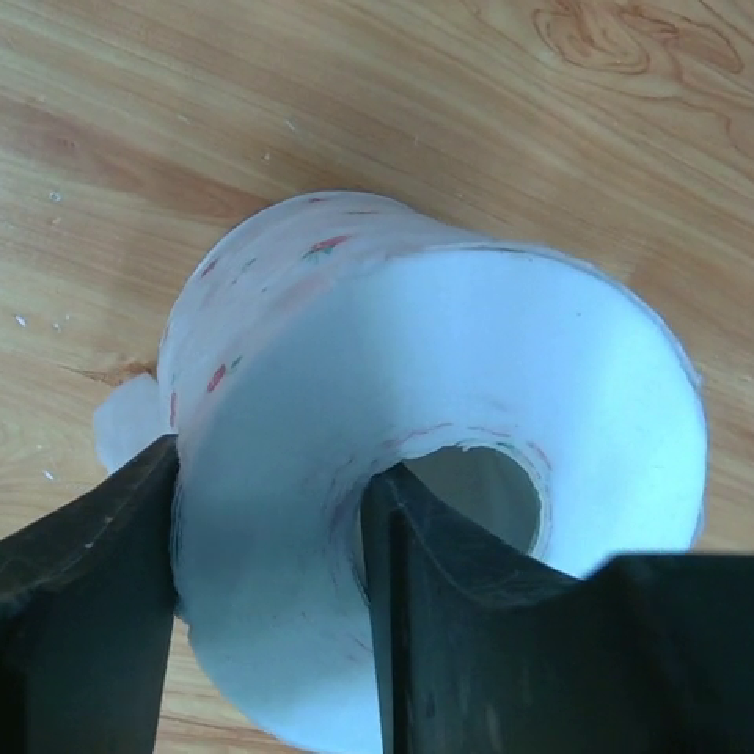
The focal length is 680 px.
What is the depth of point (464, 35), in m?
0.21
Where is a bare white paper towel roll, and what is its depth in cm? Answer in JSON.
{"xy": [388, 338], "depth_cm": 11.0}
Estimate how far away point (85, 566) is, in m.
0.08
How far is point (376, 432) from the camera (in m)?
0.12
